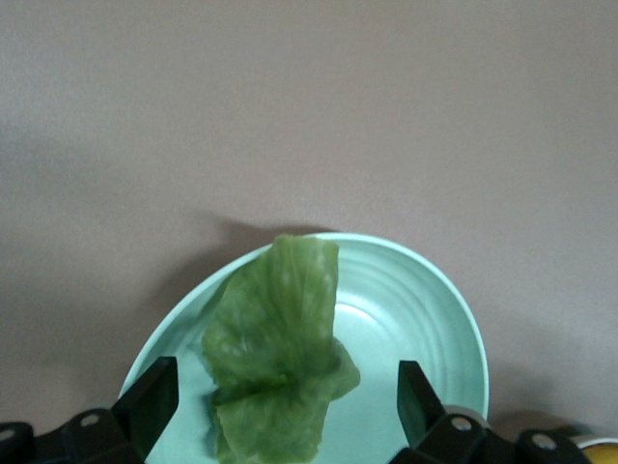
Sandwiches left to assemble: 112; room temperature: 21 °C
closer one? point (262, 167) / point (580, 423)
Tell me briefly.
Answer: Point (262, 167).
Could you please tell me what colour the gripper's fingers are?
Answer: The gripper's fingers are black.
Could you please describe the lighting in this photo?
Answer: The lighting is rather dim and soft, with gentle shadows on the surface.
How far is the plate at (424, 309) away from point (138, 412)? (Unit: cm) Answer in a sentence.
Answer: The distance is about 14.9 cm.
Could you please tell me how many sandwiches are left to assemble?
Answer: 112 sandwiches
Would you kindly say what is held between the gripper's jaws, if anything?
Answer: The gripper's jaws are open and don't appear to be holding anything.
